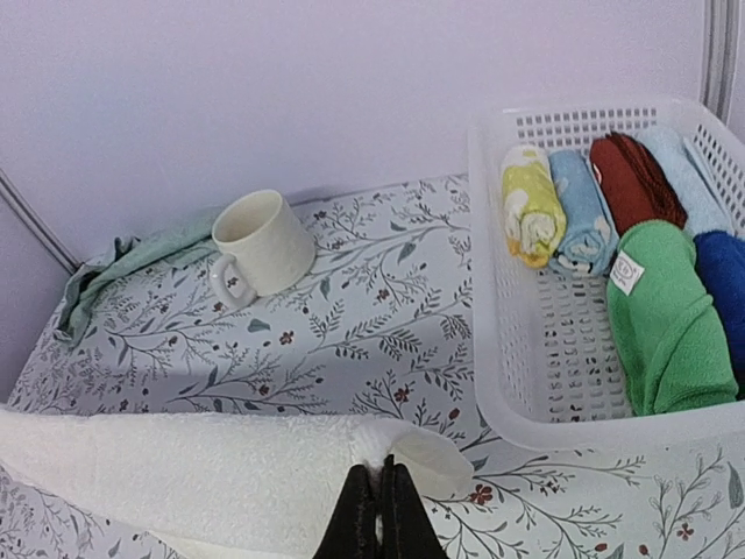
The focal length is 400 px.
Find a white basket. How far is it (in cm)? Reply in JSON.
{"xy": [550, 373], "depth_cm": 28.5}
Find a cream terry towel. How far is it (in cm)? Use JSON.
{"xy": [245, 483], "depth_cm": 11.1}
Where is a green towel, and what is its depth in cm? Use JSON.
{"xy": [130, 255], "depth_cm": 57.7}
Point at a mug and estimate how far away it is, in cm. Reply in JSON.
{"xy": [262, 239], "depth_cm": 39.5}
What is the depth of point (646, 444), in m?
0.143
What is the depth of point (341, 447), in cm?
10.4
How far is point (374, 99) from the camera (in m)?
0.432
